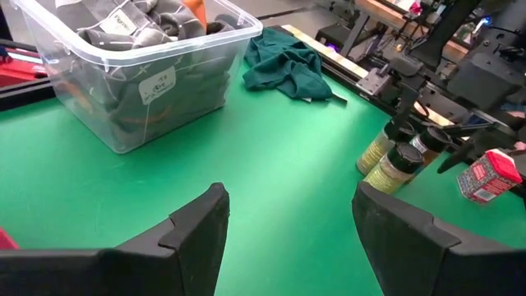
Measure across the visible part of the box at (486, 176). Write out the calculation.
Real size: about 7.0 cm
Edges: (477, 161), (498, 195)
Apparent size = sqrt((498 - 477)^2 + (195 - 161)^2) = 40 px
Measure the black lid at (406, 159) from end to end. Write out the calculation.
Real size: about 4.0 cm
Edges: (394, 147), (416, 169)
Apparent size = sqrt((416 - 394)^2 + (169 - 147)^2) = 31 px
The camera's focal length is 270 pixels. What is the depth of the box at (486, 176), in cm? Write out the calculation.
Depth = focal length * real size / apparent size = 270 * 7.0 / 40 = 47.2 cm
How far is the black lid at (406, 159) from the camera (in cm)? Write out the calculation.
Depth = focal length * real size / apparent size = 270 * 4.0 / 31 = 34.8 cm
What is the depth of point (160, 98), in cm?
32.9
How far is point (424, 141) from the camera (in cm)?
43.6
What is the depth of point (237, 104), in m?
0.503
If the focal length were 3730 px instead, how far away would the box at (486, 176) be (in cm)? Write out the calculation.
Depth = focal length * real size / apparent size = 3730 * 7.0 / 40 = 652.8 cm
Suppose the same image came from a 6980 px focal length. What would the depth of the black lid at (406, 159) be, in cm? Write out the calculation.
Depth = focal length * real size / apparent size = 6980 * 4.0 / 31 = 900.6 cm
